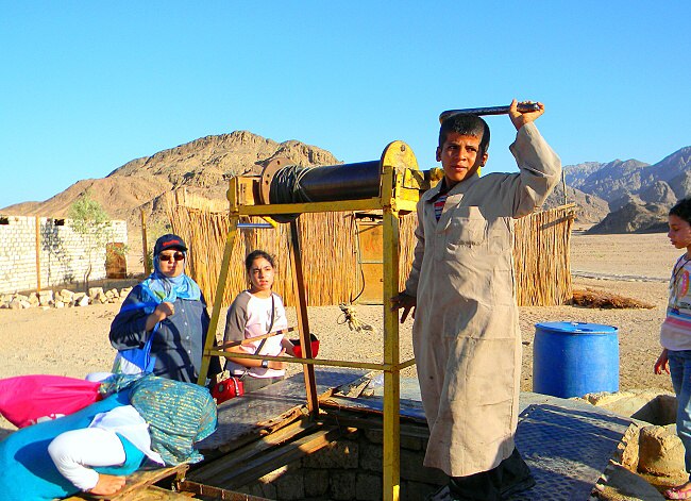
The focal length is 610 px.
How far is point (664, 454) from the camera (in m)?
3.734
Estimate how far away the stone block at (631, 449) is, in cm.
369.7
